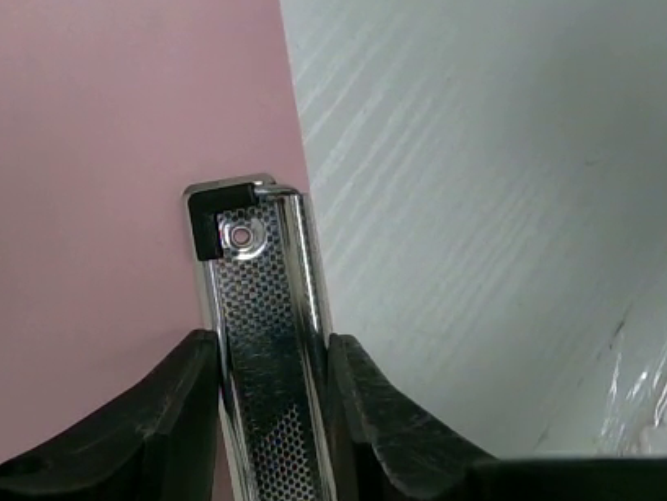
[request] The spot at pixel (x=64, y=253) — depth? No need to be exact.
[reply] 0.15 m
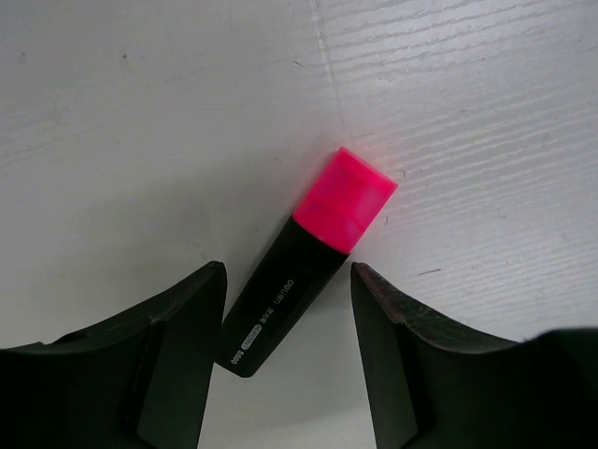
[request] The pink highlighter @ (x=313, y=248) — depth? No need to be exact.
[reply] 0.14 m
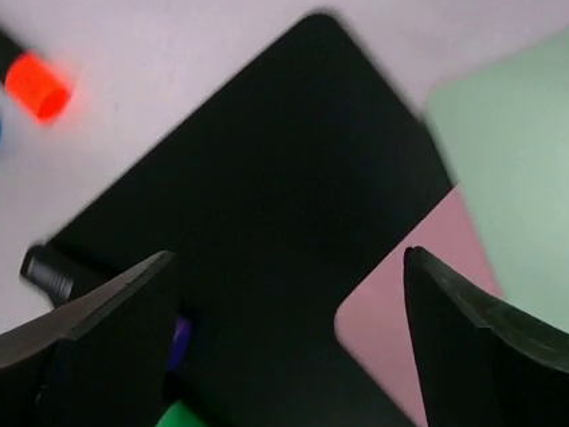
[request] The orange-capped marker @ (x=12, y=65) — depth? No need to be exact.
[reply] 0.30 m
